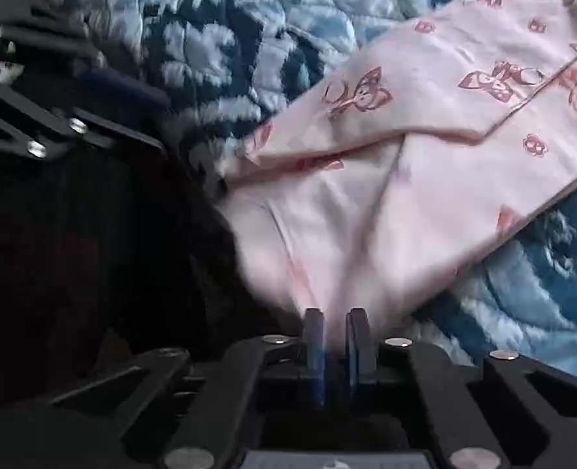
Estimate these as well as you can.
Comparing how far pixel (530,250) and pixel (562,40) are from the camera, the farther is pixel (562,40).
In this image, the depth of pixel (192,132) is roughly 15.2in.
A string stretched from pixel (341,90) to pixel (484,223) would measure 5.9in.
From the viewpoint, pixel (341,90) is farther than pixel (395,297) by approximately 3.6in.
